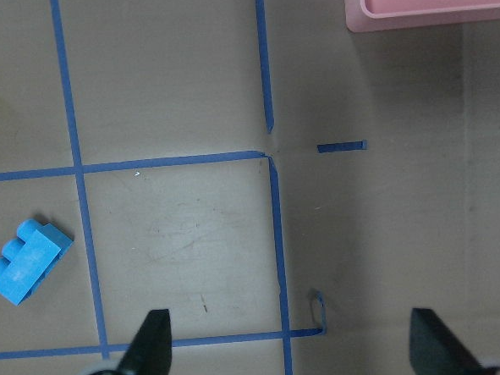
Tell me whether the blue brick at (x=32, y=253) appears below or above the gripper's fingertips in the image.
above
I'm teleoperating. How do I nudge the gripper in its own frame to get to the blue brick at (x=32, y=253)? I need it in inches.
left by 11.4 inches, down by 2.8 inches, forward by 11.8 inches
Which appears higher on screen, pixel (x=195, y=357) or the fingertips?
the fingertips
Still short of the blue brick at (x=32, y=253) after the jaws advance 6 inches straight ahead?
yes
